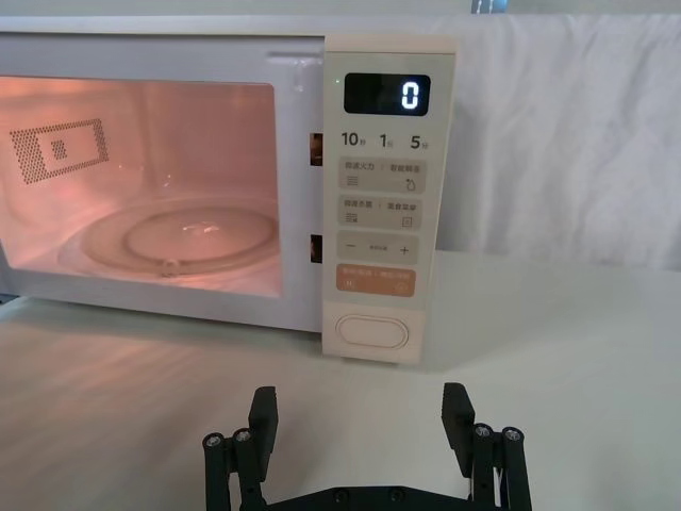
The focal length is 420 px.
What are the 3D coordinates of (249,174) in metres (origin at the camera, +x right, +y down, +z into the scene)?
(-0.133, -0.124, 0.620)

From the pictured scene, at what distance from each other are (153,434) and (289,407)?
0.313 ft

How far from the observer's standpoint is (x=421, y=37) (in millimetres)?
248

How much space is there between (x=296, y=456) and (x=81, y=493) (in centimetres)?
12.9

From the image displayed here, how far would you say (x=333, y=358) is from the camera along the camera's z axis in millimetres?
366

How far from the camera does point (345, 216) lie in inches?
11.61

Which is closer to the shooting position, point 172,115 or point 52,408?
point 52,408

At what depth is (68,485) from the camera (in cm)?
25.1

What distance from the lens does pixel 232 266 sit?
0.415 metres

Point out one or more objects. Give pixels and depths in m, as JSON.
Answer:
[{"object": "button", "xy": [366, 334], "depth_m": 0.333}]

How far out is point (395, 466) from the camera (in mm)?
270

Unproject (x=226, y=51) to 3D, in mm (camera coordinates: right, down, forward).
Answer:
(-71, -129, 261)

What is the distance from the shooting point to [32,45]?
0.276 meters

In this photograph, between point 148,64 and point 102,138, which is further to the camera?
point 102,138

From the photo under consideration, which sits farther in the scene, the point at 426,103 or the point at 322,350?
the point at 322,350

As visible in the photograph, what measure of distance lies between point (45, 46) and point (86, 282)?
0.210 metres

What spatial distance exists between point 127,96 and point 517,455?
62.3cm

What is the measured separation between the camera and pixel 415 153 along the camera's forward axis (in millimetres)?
270
